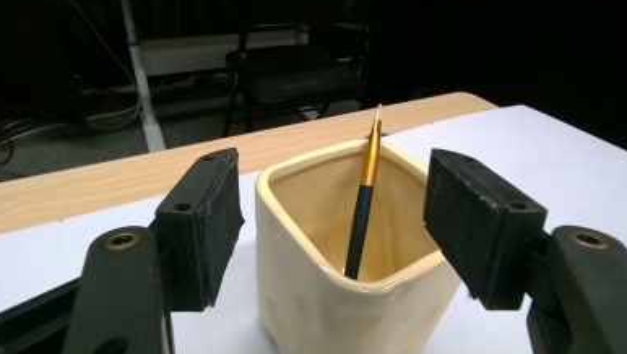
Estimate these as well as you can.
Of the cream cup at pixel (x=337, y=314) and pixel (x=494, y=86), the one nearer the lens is the cream cup at pixel (x=337, y=314).
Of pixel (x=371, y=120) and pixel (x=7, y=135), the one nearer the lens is pixel (x=371, y=120).
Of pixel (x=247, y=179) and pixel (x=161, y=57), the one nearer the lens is pixel (x=247, y=179).
